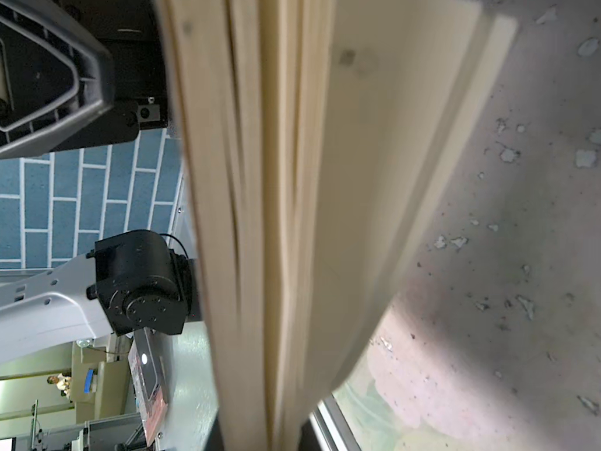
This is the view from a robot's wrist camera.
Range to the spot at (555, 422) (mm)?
Approximately 181 mm
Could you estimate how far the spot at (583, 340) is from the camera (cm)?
Approximately 17.2 cm
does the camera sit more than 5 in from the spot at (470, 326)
Yes
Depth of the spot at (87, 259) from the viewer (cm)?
Approximately 35.2 cm
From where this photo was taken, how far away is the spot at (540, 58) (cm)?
Approximately 18.2 cm
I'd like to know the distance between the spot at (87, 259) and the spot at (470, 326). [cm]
Approximately 31.6 cm
